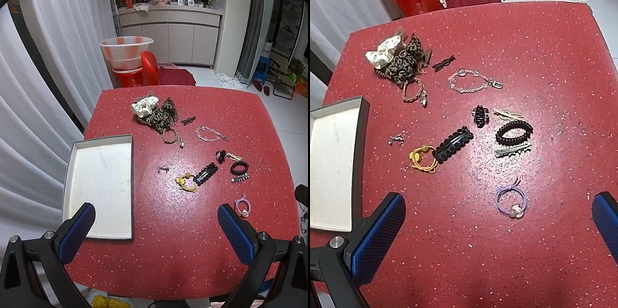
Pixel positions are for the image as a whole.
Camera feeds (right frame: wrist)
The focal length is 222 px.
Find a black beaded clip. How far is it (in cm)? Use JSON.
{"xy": [454, 142], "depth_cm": 39.5}
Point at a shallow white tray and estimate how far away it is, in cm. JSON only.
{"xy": [327, 163], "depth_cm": 40.3}
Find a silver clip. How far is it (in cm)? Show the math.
Position in the image: (513, 152)
Endpoints: (494, 154), (530, 145)
Apparent span = √((530 − 494)² + (154 − 145)²) = 37 px
True span ≈ 6.5 cm
Distance from the camera = focal length × true span / apparent span = 222 × 6.5 / 37 = 39.0 cm
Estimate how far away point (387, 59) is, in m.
0.451
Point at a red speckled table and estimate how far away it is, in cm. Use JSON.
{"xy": [576, 66], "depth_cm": 45.0}
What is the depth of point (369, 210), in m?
0.364
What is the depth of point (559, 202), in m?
0.349
